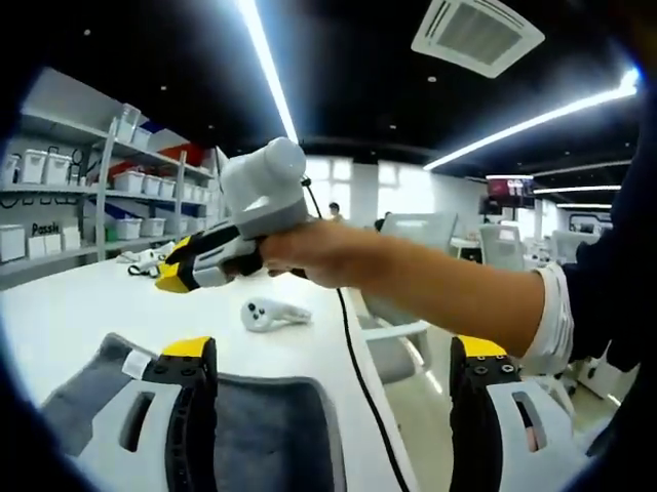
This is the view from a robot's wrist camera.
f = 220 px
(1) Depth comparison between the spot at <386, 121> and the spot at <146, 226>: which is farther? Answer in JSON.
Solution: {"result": "spot at <386, 121>"}
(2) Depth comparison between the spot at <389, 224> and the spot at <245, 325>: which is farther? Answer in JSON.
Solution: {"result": "spot at <389, 224>"}
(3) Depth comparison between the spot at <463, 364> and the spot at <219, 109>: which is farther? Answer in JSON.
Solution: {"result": "spot at <219, 109>"}
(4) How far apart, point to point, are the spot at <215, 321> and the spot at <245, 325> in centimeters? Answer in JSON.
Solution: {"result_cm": 7.4}
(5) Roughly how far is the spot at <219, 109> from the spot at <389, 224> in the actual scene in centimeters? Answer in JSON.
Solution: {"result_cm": 337.4}
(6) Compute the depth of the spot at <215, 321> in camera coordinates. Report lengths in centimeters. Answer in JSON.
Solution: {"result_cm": 36.8}
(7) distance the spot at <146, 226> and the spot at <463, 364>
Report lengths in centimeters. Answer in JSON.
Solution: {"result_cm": 331.9}
